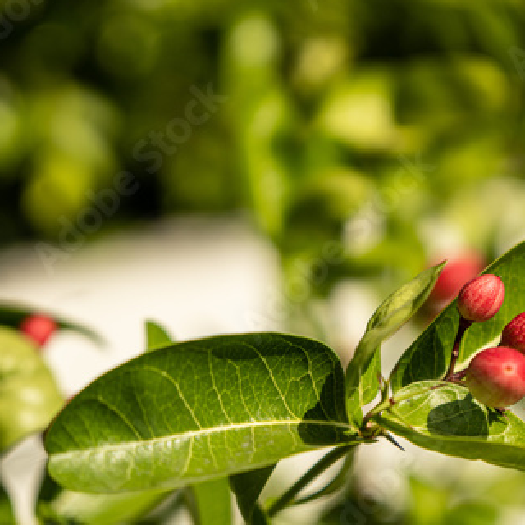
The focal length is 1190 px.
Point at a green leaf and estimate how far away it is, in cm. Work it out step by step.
Location: (199, 412)
Endpoints: (48, 448), (340, 379)
Span in the image = sqrt((340 - 48)^2 + (448 - 379)^2) = 300 px
True span ≈ 6.1 cm
Depth = focal length * true span / span in the image = 1190 * 6.1 / 300 = 24.2 cm
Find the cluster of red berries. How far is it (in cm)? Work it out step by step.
Location: (514, 346)
Endpoints: (497, 276), (512, 404)
Span in the image = sqrt((512 - 497)^2 + (404 - 276)^2) = 129 px
True span ≈ 2.7 cm
Depth = focal length * true span / span in the image = 1190 * 2.7 / 129 = 24.9 cm
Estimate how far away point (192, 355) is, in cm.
24.0
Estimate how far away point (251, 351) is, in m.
0.244
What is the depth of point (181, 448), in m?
0.238
